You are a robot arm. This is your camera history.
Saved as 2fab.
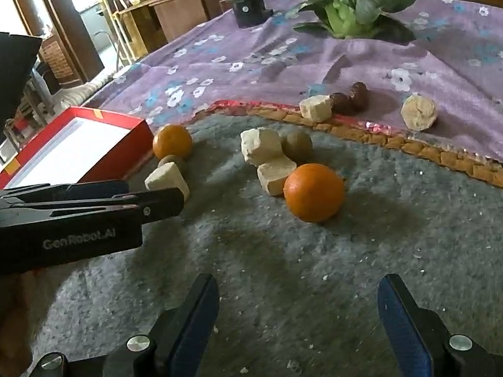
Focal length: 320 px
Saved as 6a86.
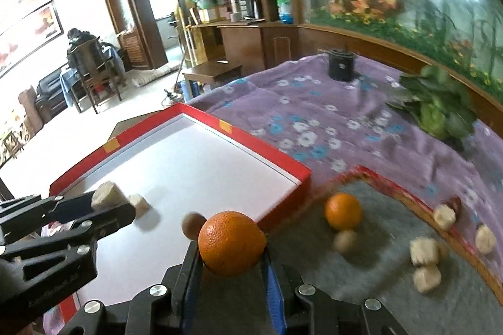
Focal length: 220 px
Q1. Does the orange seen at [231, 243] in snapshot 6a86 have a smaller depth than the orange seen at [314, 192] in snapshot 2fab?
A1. yep

